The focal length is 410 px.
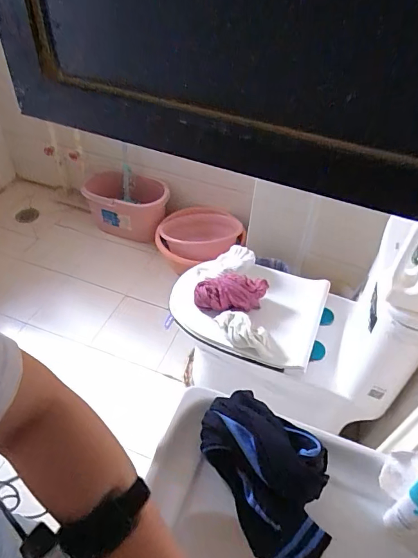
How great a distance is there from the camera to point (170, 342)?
1734 mm

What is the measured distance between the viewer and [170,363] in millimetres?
1662

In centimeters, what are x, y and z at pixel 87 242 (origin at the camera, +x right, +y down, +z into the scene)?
(-65.9, -19.8, 221.6)

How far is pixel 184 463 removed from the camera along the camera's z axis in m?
0.67

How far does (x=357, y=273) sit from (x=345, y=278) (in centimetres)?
6.2

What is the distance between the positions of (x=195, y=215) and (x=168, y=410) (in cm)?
101.9

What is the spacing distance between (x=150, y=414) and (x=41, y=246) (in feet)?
3.80

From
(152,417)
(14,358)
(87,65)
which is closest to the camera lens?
(14,358)

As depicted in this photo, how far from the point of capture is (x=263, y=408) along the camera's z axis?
0.62m

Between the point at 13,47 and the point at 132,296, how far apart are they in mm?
1570

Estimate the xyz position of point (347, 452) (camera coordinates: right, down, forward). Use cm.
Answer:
(22.0, 27.4, 65.5)

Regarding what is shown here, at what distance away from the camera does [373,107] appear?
0.23 meters

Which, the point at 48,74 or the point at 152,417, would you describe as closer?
the point at 48,74

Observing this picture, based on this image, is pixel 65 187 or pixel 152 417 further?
pixel 65 187

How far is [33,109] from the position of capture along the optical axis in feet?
1.39

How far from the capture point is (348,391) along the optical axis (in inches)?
44.09

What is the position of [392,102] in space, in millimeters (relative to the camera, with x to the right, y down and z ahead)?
(98, -94, 221)

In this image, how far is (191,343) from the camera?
67.44 inches

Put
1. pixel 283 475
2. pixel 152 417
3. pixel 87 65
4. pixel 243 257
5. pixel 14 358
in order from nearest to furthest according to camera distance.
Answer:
pixel 14 358 → pixel 87 65 → pixel 283 475 → pixel 243 257 → pixel 152 417

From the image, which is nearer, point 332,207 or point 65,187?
point 332,207

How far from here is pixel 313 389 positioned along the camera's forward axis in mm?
1204

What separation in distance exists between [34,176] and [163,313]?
1.25 meters

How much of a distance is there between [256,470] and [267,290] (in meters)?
0.80
